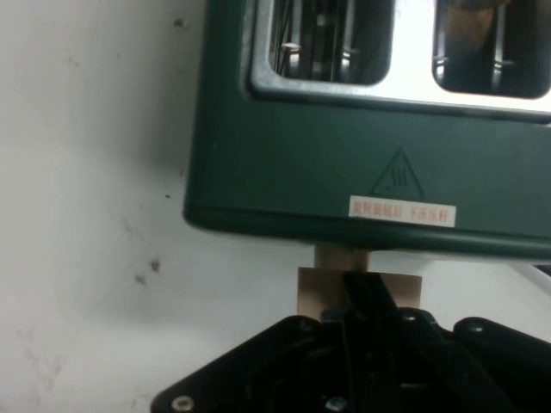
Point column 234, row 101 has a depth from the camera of 16 cm.
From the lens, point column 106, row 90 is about 33 cm away.
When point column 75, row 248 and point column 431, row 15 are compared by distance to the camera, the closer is point column 431, row 15.
